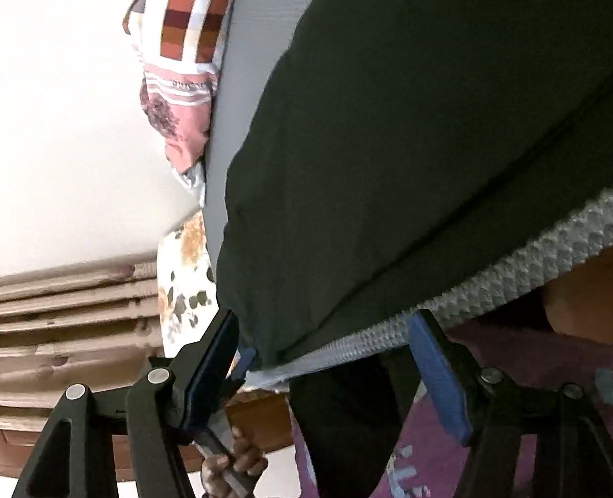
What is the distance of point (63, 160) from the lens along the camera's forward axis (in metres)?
0.678

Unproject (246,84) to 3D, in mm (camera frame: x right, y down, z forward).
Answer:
(-77, -202, 338)

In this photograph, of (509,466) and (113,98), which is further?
(113,98)

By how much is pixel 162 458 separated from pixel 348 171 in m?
0.140

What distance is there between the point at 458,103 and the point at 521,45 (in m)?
0.030

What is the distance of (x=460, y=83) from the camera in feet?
0.256

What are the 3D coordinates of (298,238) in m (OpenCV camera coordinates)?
(-0.006, -0.008, 0.227)

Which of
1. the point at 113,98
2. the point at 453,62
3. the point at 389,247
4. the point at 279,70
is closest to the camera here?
the point at 453,62

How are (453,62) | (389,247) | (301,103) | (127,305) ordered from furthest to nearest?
1. (127,305)
2. (301,103)
3. (389,247)
4. (453,62)

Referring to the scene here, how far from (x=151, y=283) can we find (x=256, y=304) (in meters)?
1.056

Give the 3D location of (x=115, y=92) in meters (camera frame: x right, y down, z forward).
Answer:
(-0.480, -0.379, 0.583)

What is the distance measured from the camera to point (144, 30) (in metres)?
0.386

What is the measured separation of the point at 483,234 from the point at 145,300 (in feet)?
4.469

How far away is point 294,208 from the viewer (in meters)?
0.222

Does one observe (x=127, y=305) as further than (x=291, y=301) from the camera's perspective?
Yes

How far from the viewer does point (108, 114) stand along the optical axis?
2.063ft

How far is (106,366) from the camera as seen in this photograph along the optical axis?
1.069 metres

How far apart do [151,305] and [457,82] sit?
4.449ft

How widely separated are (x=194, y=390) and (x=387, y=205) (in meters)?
0.102

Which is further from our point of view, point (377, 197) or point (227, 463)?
point (227, 463)

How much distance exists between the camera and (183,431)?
0.065 meters

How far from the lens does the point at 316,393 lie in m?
0.344

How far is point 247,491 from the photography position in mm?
305
